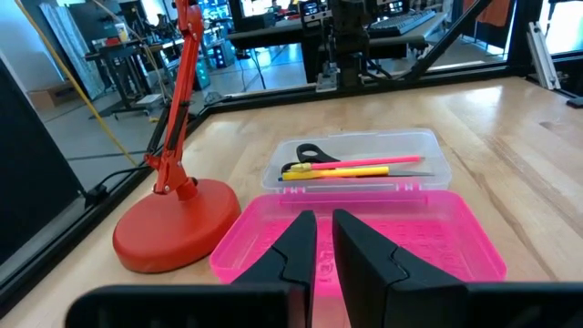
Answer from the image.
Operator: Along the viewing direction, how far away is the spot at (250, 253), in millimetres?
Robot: 291 mm.
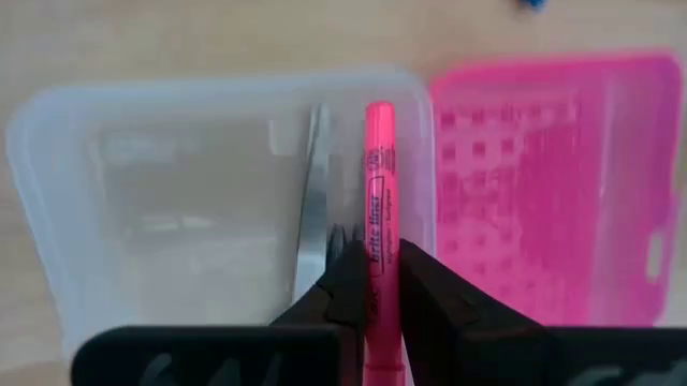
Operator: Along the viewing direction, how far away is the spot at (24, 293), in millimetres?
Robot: 130 mm.
